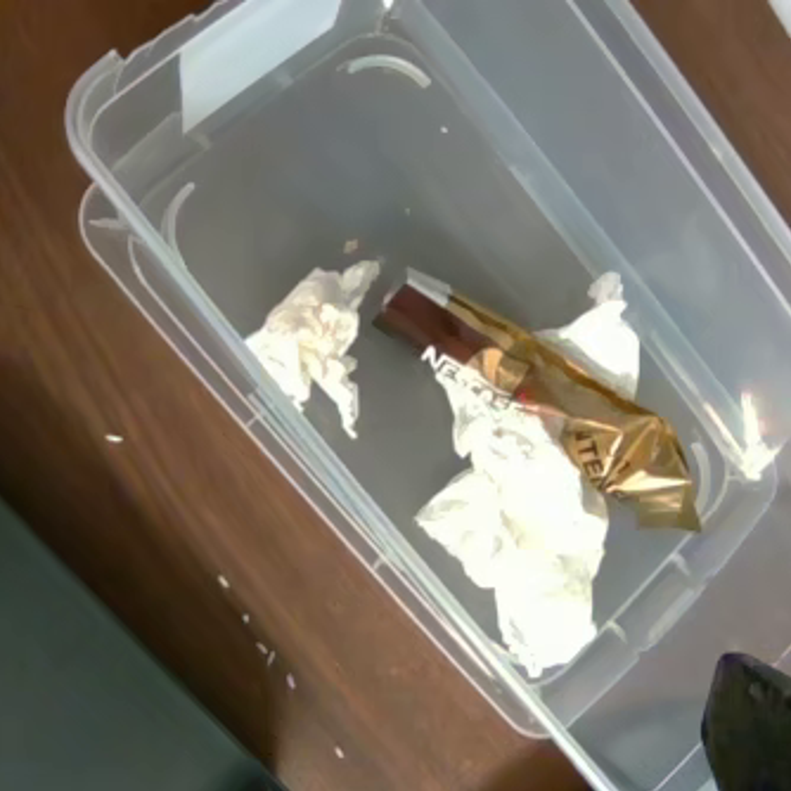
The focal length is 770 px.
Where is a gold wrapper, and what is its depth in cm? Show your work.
Location: (616, 439)
Opposite edges: (407, 284), (693, 503)
Span in the image = sqrt((693 - 407)**2 + (503 - 284)**2) = 360 px
True span ~ 15.5 cm
Distance = focal length * true span / span in the image = 770 * 15.5 / 360 = 33.2 cm
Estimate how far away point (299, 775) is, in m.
0.341
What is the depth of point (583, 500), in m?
0.335
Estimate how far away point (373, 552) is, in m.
0.351
